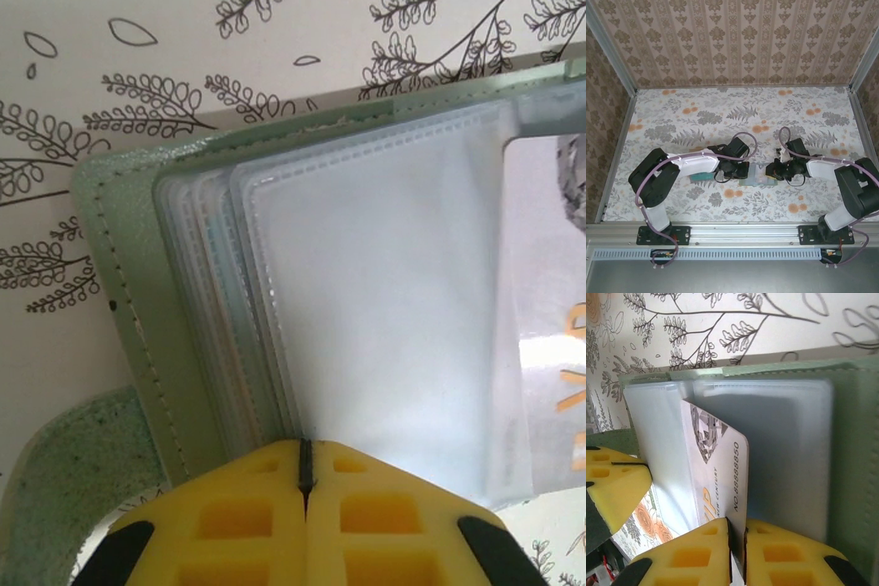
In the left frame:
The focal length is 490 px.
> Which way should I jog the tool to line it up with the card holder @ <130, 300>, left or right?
Left
